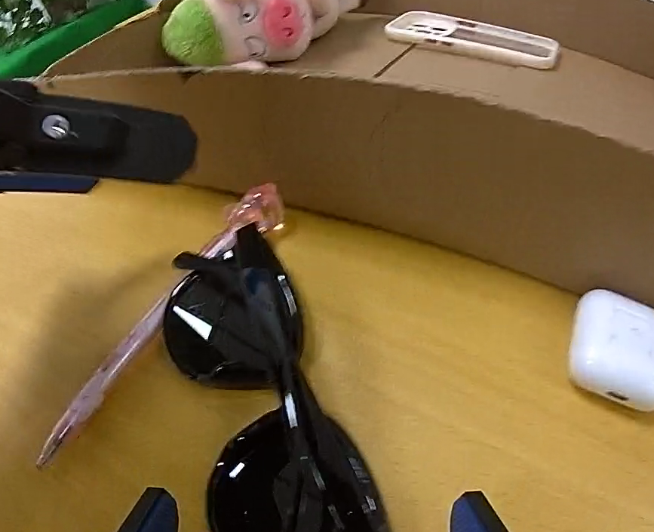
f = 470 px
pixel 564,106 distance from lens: 11.3 in
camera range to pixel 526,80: 12.4 in
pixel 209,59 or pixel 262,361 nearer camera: Pixel 262,361
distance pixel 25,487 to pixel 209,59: 12.2 in
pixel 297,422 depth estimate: 4.9 in
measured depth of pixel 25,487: 5.5 in
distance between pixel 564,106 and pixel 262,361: 10.9 in
